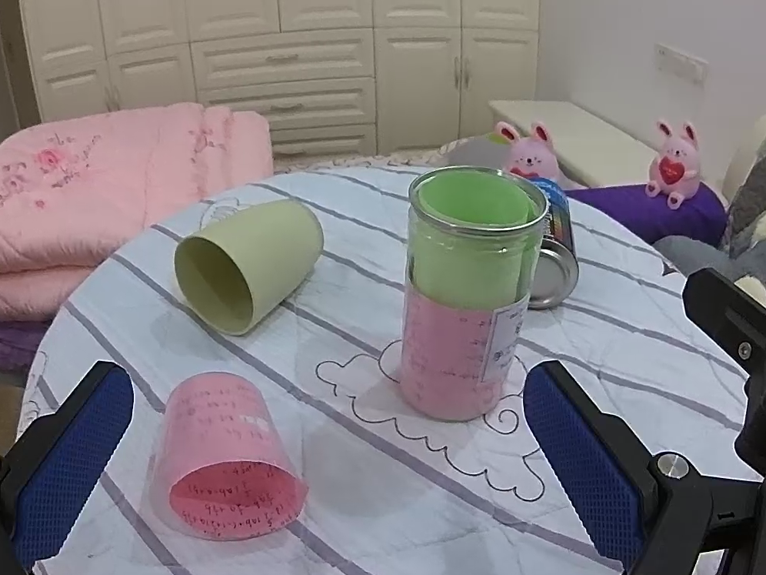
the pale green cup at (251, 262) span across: 8cm
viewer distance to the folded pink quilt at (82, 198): 92cm
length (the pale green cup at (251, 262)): 12cm
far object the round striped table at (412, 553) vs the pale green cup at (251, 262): the pale green cup
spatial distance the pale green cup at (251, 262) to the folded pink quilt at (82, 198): 78cm
